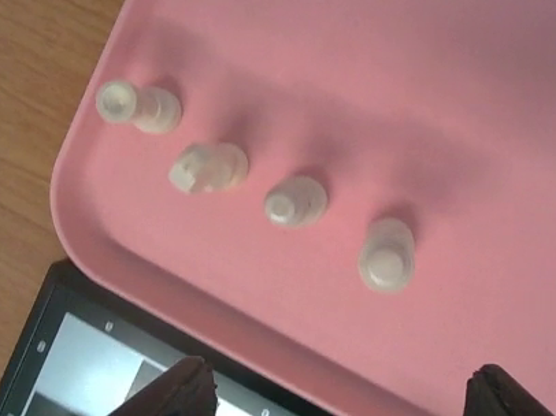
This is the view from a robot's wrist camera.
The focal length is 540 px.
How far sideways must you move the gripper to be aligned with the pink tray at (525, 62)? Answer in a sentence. The lateral offset of the pink tray at (525, 62) from the gripper fingertips is 5.9 cm to the right.
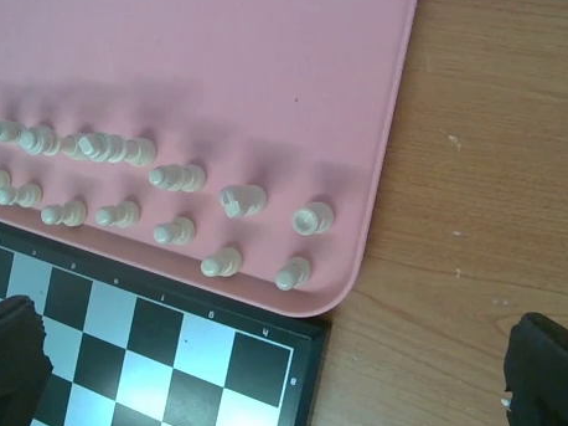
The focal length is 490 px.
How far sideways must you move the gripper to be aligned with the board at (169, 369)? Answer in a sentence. The lateral offset of the board at (169, 369) from the gripper fingertips is 6.2 cm to the left.
